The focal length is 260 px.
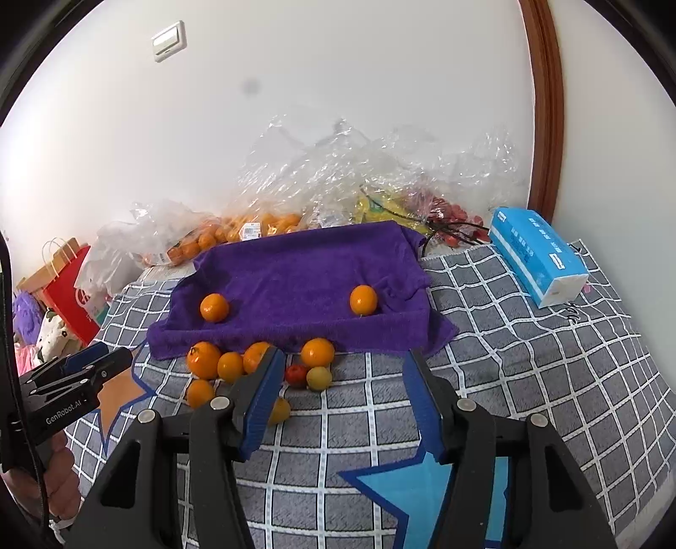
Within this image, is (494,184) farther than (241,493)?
Yes

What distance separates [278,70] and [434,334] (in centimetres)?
52.5

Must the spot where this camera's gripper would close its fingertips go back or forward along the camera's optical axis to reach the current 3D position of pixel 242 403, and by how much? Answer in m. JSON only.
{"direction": "back", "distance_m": 0.056}

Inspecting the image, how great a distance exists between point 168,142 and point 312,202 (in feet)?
1.267

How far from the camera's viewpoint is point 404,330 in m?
0.253

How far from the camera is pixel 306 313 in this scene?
320mm

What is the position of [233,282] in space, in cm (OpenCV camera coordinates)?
(-17.7, -0.8, 39.6)

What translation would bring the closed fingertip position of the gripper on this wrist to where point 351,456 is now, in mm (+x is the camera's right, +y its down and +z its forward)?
(6, 105, 56)

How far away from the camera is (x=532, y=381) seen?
189 millimetres

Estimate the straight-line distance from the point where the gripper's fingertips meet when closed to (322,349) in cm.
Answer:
12.8

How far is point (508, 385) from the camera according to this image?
194 millimetres

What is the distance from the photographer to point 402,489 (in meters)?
0.153

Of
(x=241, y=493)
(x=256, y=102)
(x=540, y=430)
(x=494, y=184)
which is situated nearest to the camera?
(x=540, y=430)

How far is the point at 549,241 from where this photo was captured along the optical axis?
0.866 ft

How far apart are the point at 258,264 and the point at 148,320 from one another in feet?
0.747

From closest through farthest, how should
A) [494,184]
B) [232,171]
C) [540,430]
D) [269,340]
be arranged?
[540,430] < [269,340] < [494,184] < [232,171]

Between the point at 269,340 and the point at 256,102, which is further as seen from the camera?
the point at 256,102

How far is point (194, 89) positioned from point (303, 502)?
0.679 metres

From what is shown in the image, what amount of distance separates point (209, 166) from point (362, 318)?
48.5cm

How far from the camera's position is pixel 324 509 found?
5.75 inches

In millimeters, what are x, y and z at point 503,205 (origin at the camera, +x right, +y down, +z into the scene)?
(358, -182, 481)

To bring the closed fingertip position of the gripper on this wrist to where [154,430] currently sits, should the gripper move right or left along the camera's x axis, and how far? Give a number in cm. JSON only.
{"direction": "left", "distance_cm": 5.8}

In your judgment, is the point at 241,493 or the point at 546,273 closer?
the point at 241,493

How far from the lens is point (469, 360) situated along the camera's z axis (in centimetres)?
23.1

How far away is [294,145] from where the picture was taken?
410 mm

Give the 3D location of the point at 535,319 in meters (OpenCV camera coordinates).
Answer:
(0.235, 0.039, 0.253)

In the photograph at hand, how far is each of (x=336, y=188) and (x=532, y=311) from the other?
1.208 ft
